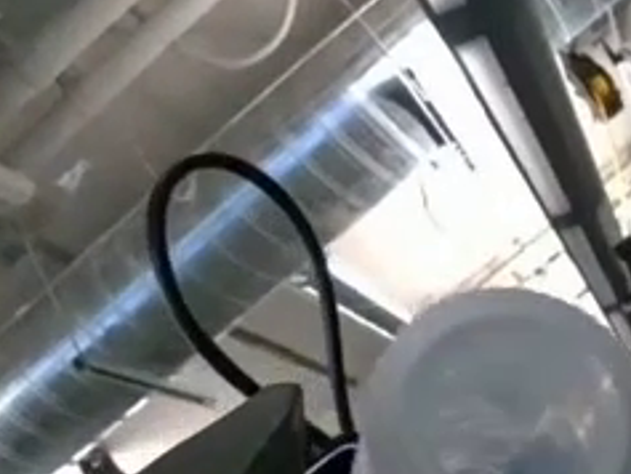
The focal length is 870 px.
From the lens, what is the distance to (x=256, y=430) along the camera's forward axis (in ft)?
0.294

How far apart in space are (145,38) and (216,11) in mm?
239

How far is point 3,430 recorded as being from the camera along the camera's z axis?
98.06 inches

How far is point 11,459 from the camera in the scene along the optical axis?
254.9 centimetres

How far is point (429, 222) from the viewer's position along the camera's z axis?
324.2cm

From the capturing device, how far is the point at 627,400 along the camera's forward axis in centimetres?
8.2

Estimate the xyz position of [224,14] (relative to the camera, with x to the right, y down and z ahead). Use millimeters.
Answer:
(-235, -595, 2386)

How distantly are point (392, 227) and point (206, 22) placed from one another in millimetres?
1113

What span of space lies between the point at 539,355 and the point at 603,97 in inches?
118.98

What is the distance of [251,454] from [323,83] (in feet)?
7.555

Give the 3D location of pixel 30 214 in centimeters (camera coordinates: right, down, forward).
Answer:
(-78.8, -6.0, 250.9)

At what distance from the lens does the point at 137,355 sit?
2.474 meters

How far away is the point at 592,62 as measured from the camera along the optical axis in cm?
287.7

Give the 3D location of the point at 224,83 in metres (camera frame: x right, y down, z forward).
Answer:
(-0.250, -0.433, 2.521)

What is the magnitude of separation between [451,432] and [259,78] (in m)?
2.529

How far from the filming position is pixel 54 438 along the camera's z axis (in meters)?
2.566

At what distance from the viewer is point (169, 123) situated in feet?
8.263
